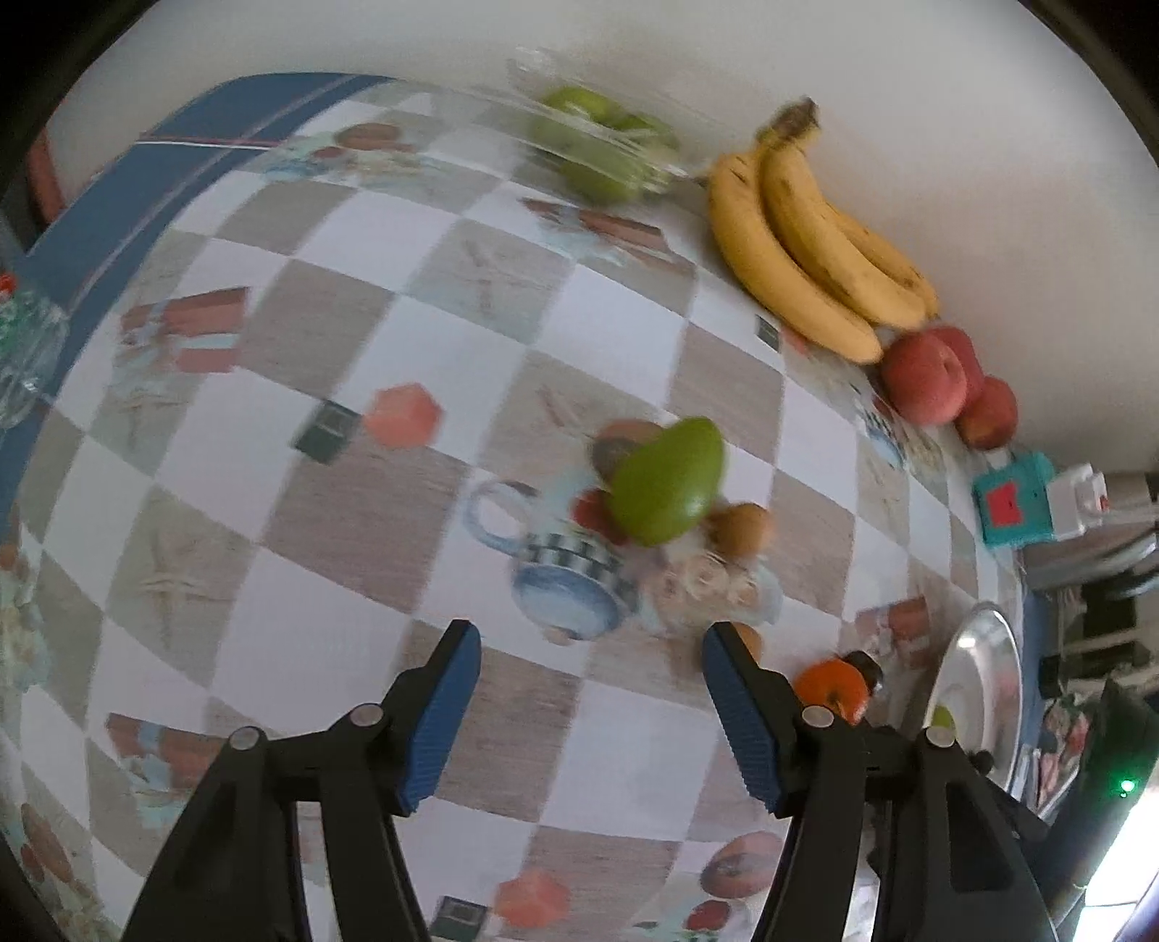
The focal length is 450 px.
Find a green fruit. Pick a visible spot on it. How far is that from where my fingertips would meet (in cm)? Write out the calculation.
Where the fingertips would meet: pixel (586, 626), depth: about 13.1 cm
Green fruit: pixel (666, 485), depth: about 15.4 cm
Ahead = object depth - fingertip depth = 15.4 - 13.1 = 2.3 cm
Right of the fingertips: about 2.8 cm
Down from the fingertips: about -4.3 cm
Distance = sqrt(ahead^2 + right^2 + down^2) = sqrt(2.3^2 + 2.8^2 + (-4.3)^2) = 5.6 cm
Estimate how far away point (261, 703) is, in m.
0.12
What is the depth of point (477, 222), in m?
0.19
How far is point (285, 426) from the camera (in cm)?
14.3
